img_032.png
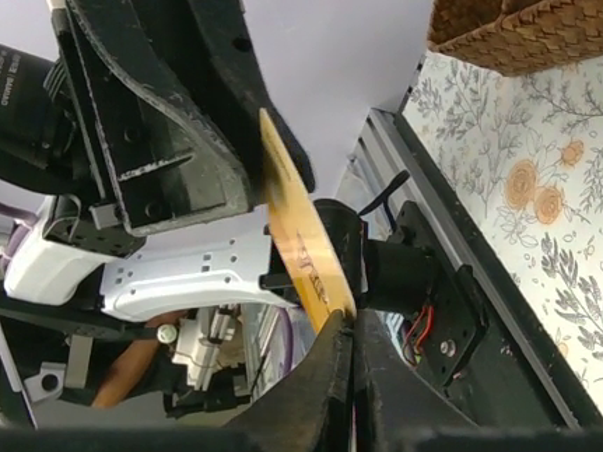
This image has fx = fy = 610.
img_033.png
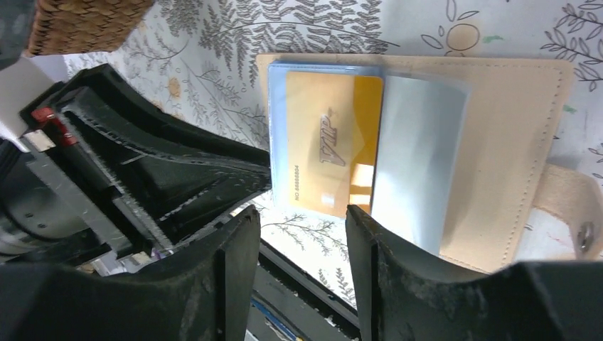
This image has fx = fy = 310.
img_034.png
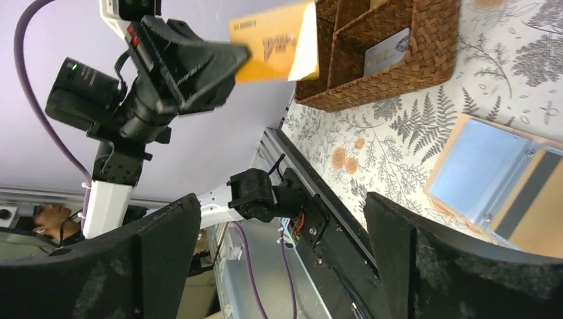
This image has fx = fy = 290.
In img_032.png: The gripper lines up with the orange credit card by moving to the left.
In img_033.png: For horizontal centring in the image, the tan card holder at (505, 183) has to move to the left.
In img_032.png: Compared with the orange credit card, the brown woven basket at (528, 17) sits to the right in the photo.
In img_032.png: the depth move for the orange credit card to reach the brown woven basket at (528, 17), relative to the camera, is farther
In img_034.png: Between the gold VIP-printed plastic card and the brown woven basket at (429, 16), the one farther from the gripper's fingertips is the brown woven basket.
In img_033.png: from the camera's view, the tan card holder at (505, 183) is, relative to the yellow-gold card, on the right.
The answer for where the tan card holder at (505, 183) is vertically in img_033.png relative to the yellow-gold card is down.
